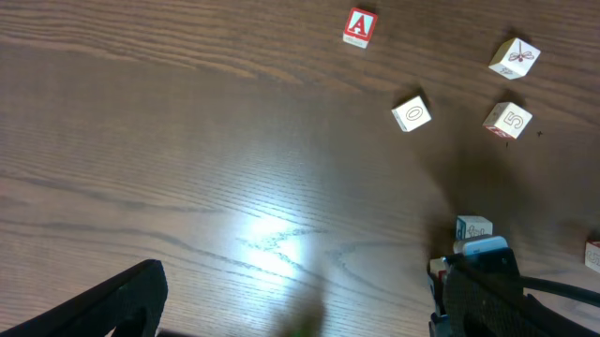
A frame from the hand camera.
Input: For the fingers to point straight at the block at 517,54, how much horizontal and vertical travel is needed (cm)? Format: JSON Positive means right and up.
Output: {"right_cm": 23.2, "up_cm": 4.0}
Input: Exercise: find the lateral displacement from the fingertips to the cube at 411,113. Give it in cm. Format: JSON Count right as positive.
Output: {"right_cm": 12.3}
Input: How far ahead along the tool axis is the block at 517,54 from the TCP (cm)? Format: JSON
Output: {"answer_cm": 27.4}
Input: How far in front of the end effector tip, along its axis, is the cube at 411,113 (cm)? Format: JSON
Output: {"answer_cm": 26.5}
